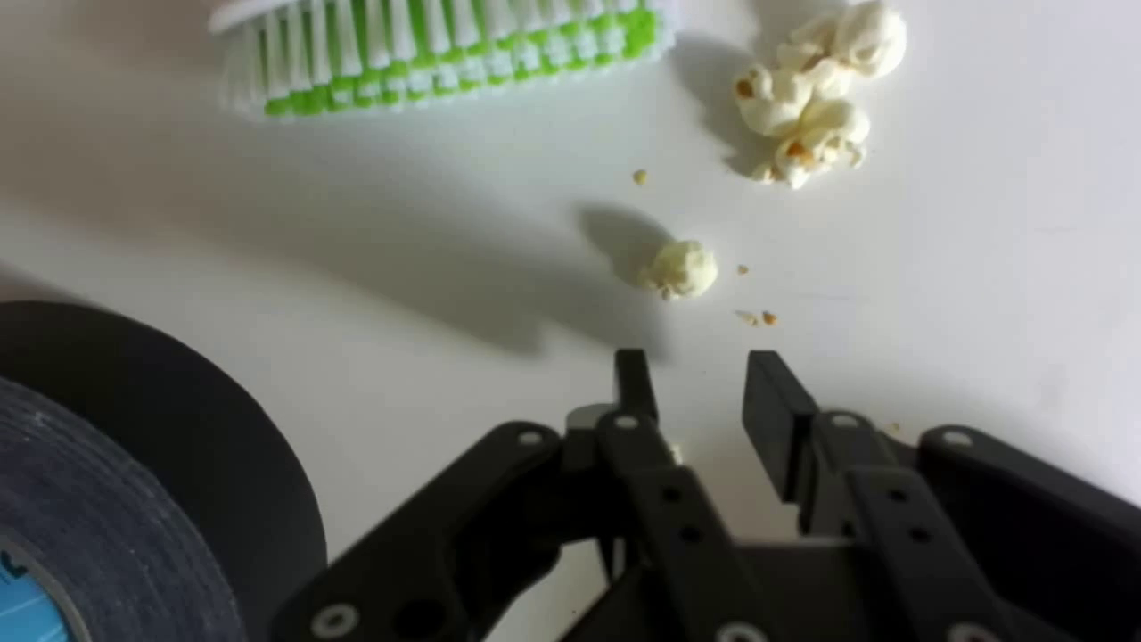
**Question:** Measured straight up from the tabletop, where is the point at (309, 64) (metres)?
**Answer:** Its height is 0.033 m.

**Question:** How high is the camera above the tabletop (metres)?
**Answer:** It's 0.179 m up.

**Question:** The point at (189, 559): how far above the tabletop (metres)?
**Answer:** Its height is 0.048 m.

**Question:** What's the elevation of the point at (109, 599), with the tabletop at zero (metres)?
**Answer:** Its height is 0.049 m.

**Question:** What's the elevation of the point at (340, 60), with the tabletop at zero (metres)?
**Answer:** Its height is 0.035 m.

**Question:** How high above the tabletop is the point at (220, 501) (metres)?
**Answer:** Its height is 0.035 m.

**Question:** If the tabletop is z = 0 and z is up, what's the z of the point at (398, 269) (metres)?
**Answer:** It's 0.000 m up.

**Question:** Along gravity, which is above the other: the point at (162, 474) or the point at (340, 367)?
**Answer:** It's the point at (162, 474).

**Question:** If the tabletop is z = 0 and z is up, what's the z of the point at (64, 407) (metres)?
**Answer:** Its height is 0.047 m.

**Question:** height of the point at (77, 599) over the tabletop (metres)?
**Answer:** Its height is 0.049 m.

